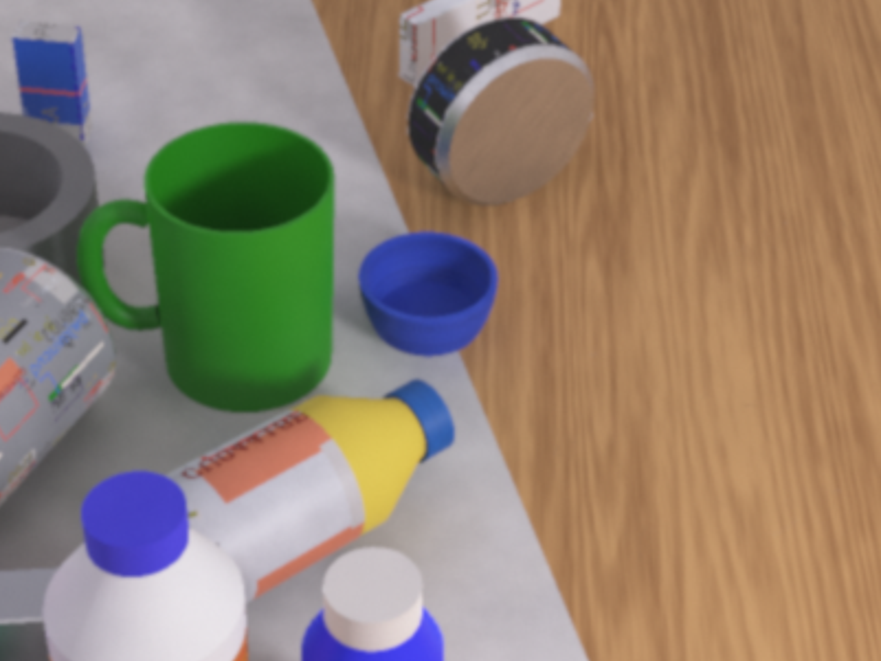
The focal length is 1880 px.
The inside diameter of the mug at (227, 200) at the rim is 6.9 cm.
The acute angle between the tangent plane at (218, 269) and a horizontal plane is 89°.
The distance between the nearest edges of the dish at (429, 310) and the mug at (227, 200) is 1.4 cm.
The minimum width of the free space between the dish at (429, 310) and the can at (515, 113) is 3.5 cm.
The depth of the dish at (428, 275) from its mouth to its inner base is 2.2 cm.
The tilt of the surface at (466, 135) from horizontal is 89°.
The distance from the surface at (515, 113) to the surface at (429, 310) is 10.0 cm.
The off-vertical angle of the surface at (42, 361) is 36°.
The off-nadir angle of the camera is 48°.
